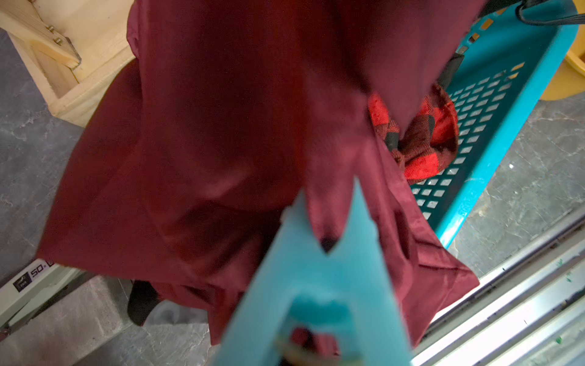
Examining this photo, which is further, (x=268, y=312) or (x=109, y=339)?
(x=109, y=339)

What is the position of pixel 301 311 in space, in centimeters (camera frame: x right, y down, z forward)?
(0.4, 3.8, 6.4)

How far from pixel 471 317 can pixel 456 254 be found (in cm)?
7.0

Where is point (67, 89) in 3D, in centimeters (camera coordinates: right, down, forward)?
(-28.9, -11.2, 26.5)

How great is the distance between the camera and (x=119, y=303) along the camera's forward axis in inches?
9.28

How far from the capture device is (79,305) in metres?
0.232

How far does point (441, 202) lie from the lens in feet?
0.547

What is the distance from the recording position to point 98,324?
22.8 centimetres

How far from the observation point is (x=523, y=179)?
251mm

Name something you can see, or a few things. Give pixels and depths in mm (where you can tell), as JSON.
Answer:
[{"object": "smooth teal clothespin", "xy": [319, 285]}, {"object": "maroon satin shirt", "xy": [205, 142]}, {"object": "slotted basket", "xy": [494, 152], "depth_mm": 156}]

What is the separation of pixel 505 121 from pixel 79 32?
52.2 cm

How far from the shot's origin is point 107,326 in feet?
0.746

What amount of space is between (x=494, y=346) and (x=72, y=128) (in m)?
0.603

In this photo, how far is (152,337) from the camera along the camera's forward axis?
25.7cm

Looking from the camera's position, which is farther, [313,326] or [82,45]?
[82,45]

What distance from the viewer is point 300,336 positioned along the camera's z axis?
0.065m

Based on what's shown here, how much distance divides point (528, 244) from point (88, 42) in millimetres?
638

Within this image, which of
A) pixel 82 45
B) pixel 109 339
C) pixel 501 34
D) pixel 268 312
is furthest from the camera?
pixel 82 45
